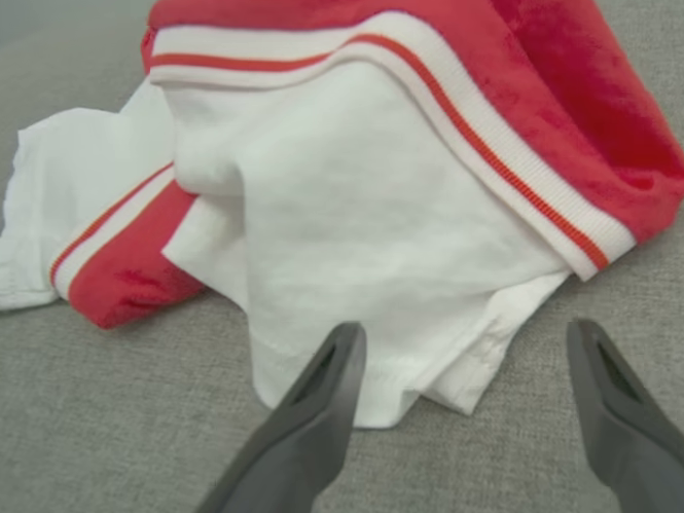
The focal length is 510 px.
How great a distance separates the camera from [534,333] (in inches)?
4.79

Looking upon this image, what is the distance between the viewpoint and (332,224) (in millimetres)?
119

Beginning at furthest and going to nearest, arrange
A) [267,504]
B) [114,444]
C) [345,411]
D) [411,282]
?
[114,444], [411,282], [345,411], [267,504]

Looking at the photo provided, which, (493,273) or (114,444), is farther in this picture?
(114,444)

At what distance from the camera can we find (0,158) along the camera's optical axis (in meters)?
0.298

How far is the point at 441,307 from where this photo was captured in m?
0.121

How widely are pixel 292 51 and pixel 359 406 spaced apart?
0.098 m

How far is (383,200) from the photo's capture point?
11.9 cm

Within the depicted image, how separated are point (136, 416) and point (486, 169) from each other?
0.382 ft

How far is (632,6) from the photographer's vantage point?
21.8cm

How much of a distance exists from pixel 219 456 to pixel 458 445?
0.061 meters

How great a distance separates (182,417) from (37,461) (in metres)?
0.046

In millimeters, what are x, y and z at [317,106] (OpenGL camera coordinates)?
(-5, 34, -120)

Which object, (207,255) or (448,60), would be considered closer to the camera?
(448,60)

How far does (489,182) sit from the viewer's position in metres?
0.119

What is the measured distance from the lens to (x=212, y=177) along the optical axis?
0.482 ft

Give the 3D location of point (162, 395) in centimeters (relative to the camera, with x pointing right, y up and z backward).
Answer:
(-5.0, -3.9, -15.3)

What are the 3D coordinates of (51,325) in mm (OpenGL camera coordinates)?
(-96, -24, -189)

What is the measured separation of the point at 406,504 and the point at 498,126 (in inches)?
3.59

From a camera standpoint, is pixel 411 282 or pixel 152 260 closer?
pixel 411 282

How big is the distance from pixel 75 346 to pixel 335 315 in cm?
10.2

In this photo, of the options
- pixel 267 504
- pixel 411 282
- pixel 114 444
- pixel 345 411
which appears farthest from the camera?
pixel 114 444

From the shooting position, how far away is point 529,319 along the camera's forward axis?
0.408 feet
